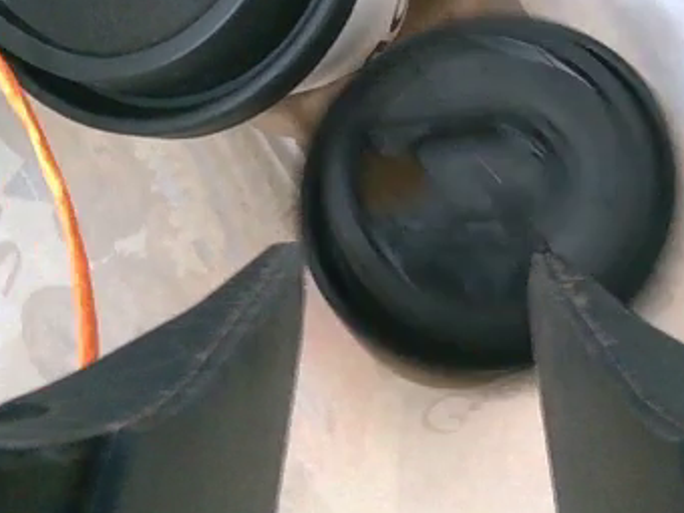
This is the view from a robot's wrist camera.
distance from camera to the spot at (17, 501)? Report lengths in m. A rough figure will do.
about 0.05 meters
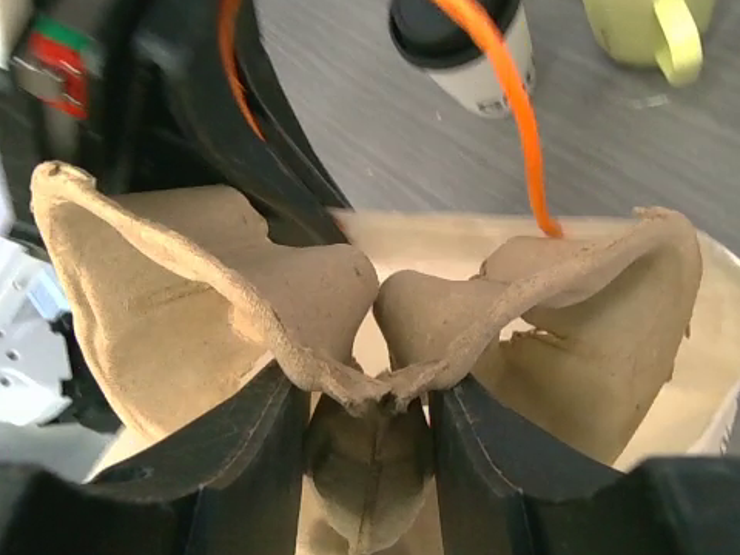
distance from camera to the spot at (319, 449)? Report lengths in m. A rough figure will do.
about 0.13 meters
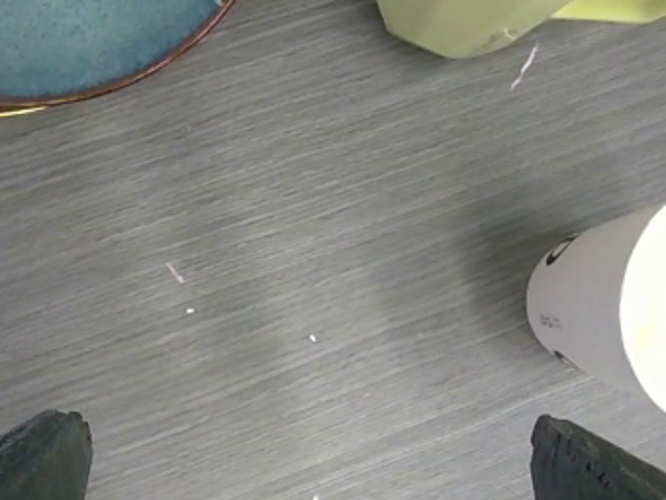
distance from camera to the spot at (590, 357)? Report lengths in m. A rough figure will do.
about 0.29 meters
